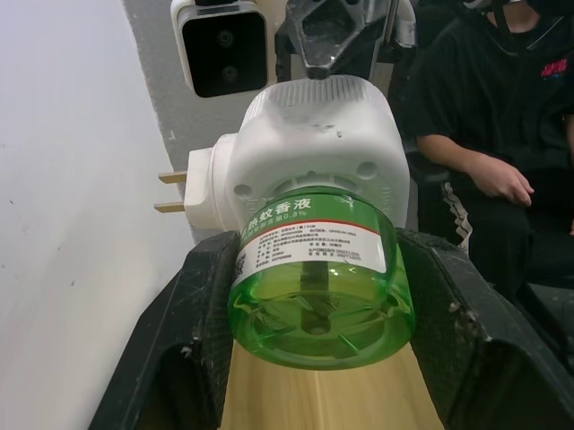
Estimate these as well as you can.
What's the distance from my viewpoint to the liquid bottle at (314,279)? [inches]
Maybe 2.6 inches.
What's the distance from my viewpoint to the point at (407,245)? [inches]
Maybe 3.2 inches.
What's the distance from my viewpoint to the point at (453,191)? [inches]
Maybe 37.0 inches.
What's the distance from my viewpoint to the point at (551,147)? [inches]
Maybe 37.5 inches.
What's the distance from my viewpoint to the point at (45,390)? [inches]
Maybe 9.6 inches.
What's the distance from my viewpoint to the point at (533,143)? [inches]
Maybe 37.6 inches.
